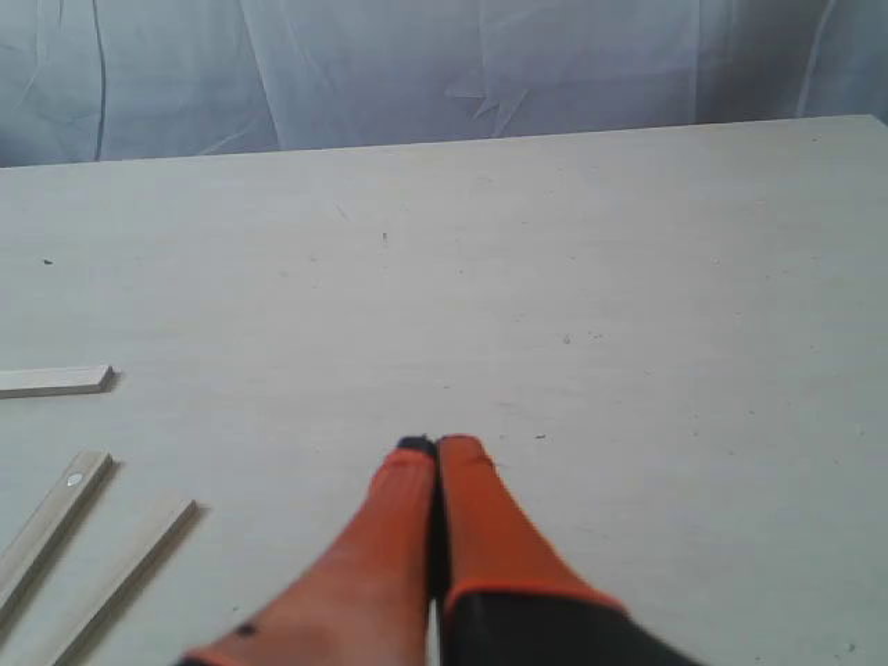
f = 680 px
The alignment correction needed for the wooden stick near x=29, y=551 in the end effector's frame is 18.9 cm left and 14.8 cm down.
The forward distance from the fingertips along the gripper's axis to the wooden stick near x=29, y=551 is 16.1 cm.
